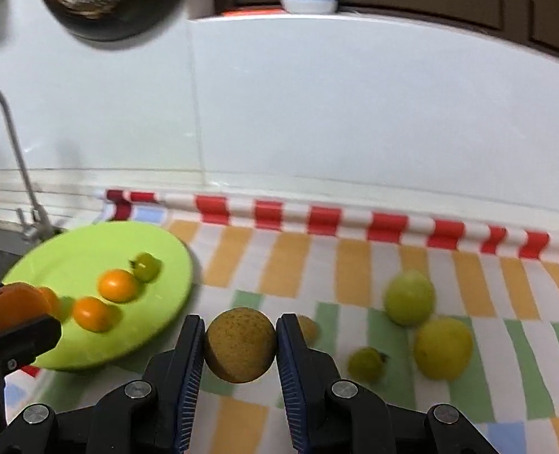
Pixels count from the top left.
Prompt: How far away from the viewer does the yellow-brown fruit near (241, 345) sit?
Response: about 10.6 centimetres

Prompt: Distance of the plate near (67, 266) from the lens?
Response: about 33.9 centimetres

Prompt: How far is it from the plate near (67, 266) over to the yellow-brown fruit near (241, 345)?
Response: about 32.7 centimetres

Prompt: Would you say pixel (489, 202) or pixel (107, 375) is farther from the camera?
Response: pixel (489, 202)

Prompt: What distance is pixel (512, 296) from the camera at?
Response: about 31.4 centimetres

Prompt: I want to know how far pixel (236, 233) is from the camera.
Response: about 41.1 centimetres

Prompt: How far away does pixel (170, 42) sit from the point where this was shot?
Response: about 33.4 centimetres

Prompt: Estimate the distance from the camera to pixel (0, 17).
Response: about 31.9 centimetres

